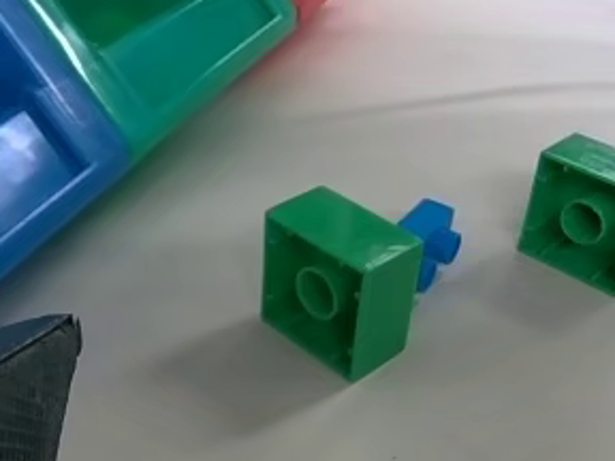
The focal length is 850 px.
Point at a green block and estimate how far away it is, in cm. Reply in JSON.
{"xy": [342, 267], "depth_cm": 18.2}
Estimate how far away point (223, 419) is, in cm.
18.0
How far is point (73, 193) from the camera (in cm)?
19.2
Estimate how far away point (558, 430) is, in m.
0.183
